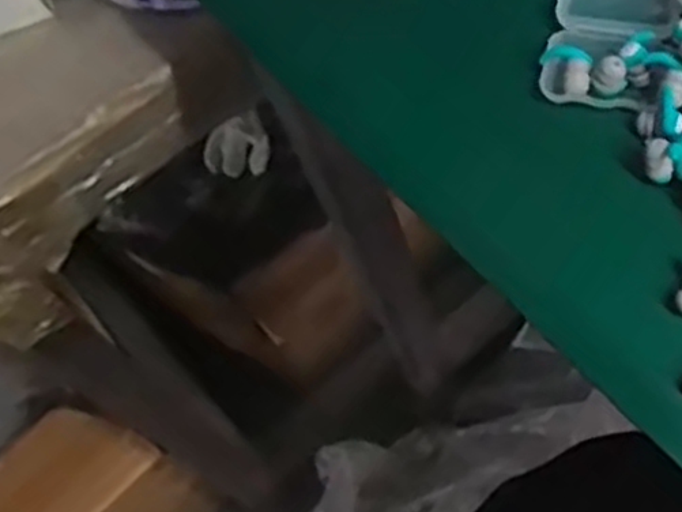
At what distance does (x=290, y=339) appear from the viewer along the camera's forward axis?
1049 mm

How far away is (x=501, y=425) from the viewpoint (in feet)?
3.072

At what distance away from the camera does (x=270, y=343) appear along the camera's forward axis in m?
1.045

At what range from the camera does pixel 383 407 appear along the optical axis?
3.409 feet

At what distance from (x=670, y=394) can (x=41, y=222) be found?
38.8cm

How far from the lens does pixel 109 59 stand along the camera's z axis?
24.64 inches

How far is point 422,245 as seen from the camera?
889mm

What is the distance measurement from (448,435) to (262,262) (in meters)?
0.285

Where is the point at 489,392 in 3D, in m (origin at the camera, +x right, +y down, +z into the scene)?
(0.166, 0.152, 1.053)

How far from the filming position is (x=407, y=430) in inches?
41.73

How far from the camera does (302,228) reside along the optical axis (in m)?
0.924

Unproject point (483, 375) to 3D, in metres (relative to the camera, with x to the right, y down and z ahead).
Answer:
(0.159, 0.131, 1.045)

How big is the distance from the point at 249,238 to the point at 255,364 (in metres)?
0.206

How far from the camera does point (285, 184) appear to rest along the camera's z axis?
0.879 meters

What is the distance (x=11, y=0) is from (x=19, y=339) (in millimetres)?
204

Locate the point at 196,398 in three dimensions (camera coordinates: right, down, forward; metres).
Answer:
(-0.142, 0.151, 1.071)
